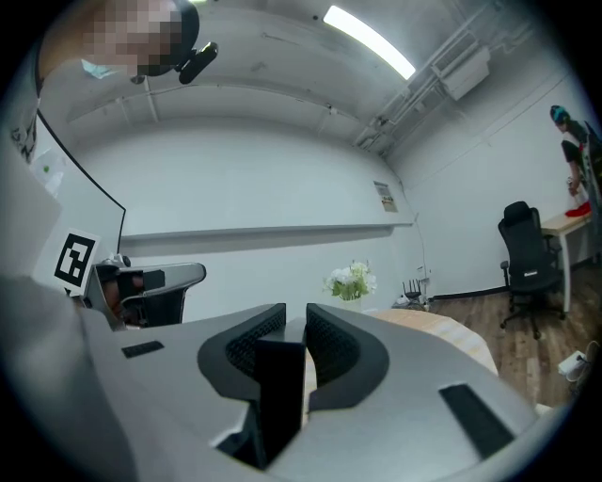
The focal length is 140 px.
What depth would a depth sensor at the camera report for the spot at <239, 296> (mm)? Use a full sentence. -> Looking through the camera, the spot at <239, 296> is about 1057 millimeters away.
how far away is the spot at <340, 238> from the camera in this shot
(Unit: mm) Use a full sentence. -> The spot at <340, 238> sits 1577 millimeters from the camera.
is the spot at <380, 253> more distant from the lens than the spot at <186, 196>
(yes/no) -> yes
how much further is the spot at <413, 276> than the spot at <386, 313> from the cam
(Unit: mm) Use a full sentence. -> Along the depth axis, the spot at <413, 276> lies beyond the spot at <386, 313> by 1205 millimeters.
Estimate the distance from the camera to the spot at <199, 168>. (Unit: mm) Use a full sentence. -> The spot at <199, 168> has a depth from the camera of 1104 millimeters.
